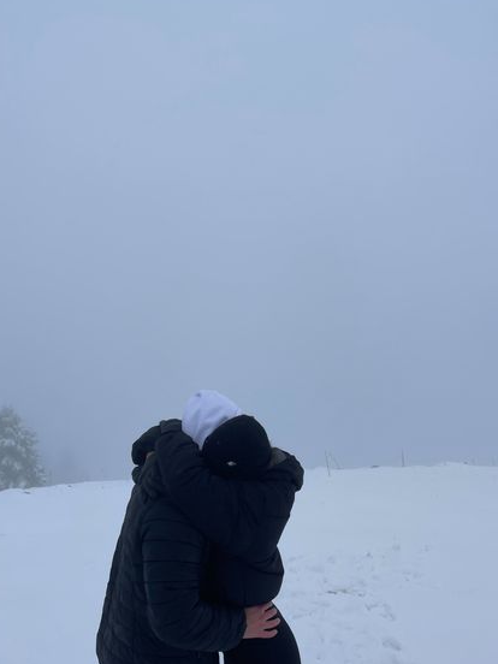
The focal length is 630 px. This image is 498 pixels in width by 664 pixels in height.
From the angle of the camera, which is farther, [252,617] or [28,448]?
[28,448]

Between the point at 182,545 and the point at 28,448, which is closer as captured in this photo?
the point at 182,545

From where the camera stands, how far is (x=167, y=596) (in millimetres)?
2058

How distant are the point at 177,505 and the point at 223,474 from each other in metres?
0.19

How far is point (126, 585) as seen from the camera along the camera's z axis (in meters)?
2.28

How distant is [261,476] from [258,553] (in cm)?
26

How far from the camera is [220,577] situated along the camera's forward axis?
224cm

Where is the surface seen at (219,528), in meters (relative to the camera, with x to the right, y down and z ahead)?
(-0.10, 0.64, 2.07)

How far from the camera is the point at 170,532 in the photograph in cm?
208

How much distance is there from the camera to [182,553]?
207 cm

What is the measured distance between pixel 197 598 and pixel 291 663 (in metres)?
0.55

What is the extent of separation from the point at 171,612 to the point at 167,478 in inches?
16.9

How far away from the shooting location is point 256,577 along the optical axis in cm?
227

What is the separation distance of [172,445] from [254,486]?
315mm

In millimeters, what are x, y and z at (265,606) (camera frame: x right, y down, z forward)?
(59, 1005, 2317)

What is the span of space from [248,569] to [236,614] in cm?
15

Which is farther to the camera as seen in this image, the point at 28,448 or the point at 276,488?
the point at 28,448

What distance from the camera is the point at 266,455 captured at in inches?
87.0

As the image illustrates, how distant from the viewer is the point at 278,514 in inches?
86.4

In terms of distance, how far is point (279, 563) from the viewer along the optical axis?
2386mm

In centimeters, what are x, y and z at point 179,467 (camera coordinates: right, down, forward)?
(-23, 45, 211)
